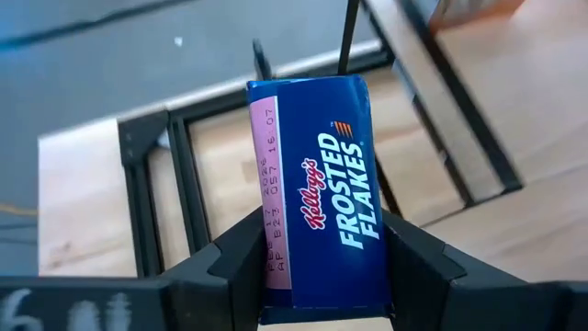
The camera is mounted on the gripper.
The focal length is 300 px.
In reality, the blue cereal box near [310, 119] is 0.032 metres wide.
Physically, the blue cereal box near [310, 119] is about 0.063 metres in length.
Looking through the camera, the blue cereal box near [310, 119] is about 0.085 metres away.
